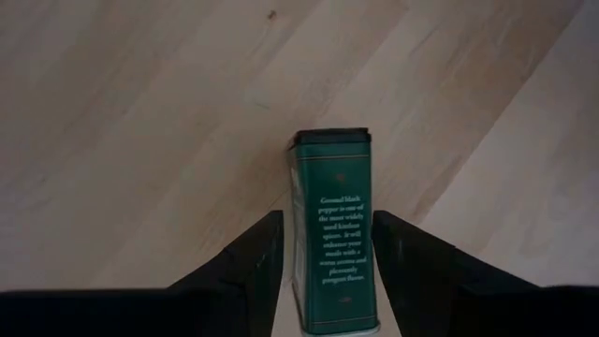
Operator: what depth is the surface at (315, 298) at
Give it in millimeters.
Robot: About 113 mm.
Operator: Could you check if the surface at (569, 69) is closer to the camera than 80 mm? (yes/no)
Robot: no
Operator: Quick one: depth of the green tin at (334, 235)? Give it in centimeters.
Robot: Estimated at 11.3 cm.
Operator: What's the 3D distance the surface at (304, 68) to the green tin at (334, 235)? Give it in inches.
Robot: That's roughly 4.1 in.
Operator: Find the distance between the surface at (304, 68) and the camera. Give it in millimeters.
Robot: About 175 mm from the camera.
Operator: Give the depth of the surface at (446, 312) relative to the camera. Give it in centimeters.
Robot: 6.2 cm or so.
